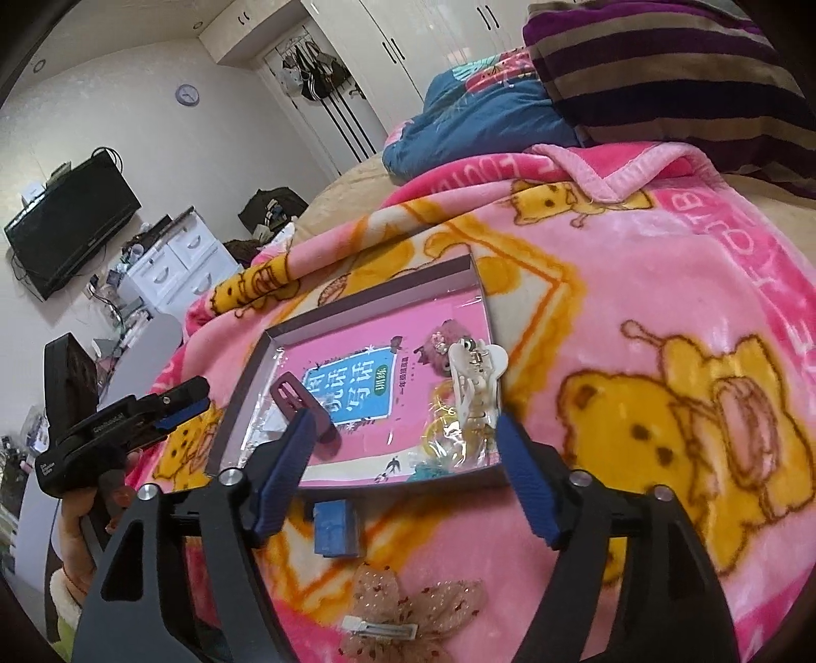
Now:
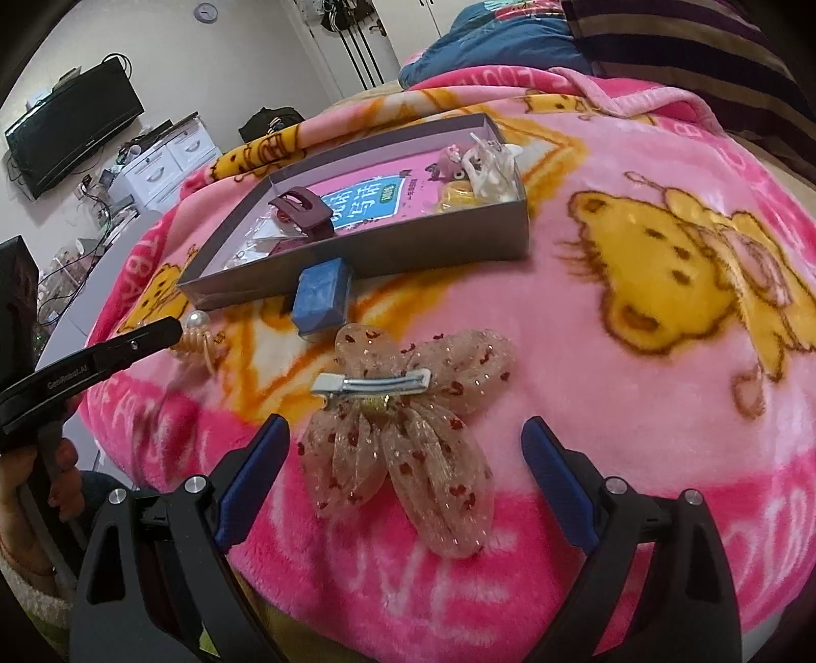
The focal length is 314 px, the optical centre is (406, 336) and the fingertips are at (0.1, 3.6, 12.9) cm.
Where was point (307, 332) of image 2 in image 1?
[330, 556]
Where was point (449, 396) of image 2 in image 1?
[431, 635]
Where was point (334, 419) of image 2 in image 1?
[359, 643]
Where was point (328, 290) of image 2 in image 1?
[339, 535]
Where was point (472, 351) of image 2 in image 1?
[450, 602]
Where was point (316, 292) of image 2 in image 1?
[330, 534]
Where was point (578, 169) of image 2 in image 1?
[572, 332]
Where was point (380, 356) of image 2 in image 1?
[383, 604]
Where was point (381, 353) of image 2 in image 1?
[384, 602]
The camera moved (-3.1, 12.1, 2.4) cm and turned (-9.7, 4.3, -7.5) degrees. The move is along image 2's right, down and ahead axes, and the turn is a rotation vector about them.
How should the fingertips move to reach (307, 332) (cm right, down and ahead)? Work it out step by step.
Same point in image 1: (330, 556)
Lens distortion: too large to triangulate
Depth by eye ≈ 17.3 cm
Right of the camera ≈ -5.6 cm
Down from the camera ≈ -0.3 cm
Offset = (right, down, depth) - fingertips = (-5.6, -0.3, 17.3) - (0.1, 3.6, 12.9) = (-5.7, -3.9, 4.4) cm
Between the fingers? no
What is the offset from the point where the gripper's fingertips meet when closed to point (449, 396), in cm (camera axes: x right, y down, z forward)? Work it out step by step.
Same point in image 1: (431, 635)
Lens distortion: too large to triangulate
Depth by eye ≈ 11.3 cm
Right of the camera = (x - centre x) × depth / focal length = (449 - 406) × 11.3 / 314 = 1.5 cm
Down from the camera = (y - centre y) × depth / focal length = (396 - 336) × 11.3 / 314 = 2.2 cm
Offset = (right, down, depth) - fingertips = (1.5, 2.2, 11.3) - (0.1, 3.6, 12.9) = (1.4, -1.4, -1.6) cm
Between the fingers? no
